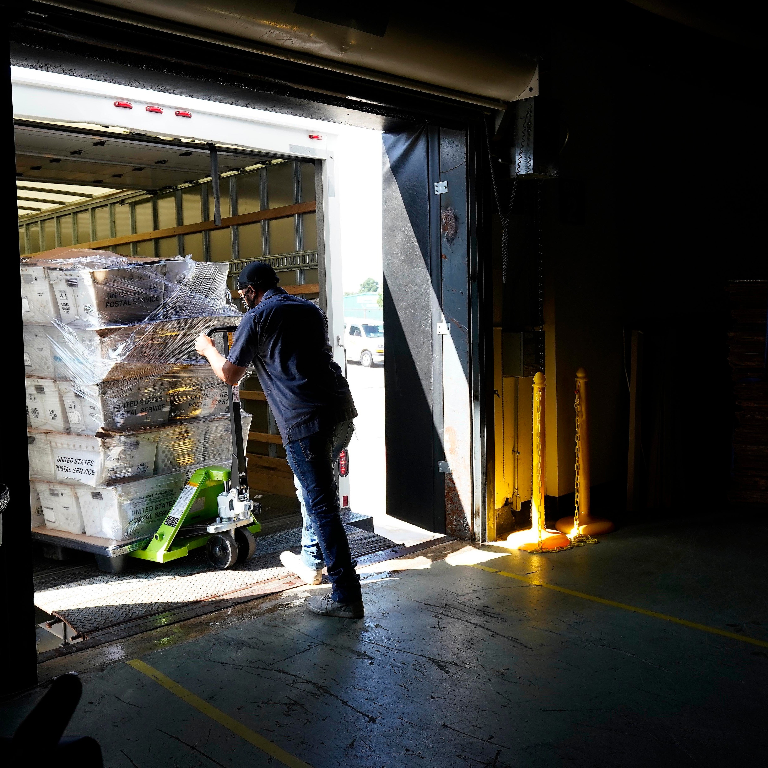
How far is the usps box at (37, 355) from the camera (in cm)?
573.4
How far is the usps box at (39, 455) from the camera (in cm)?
583.6
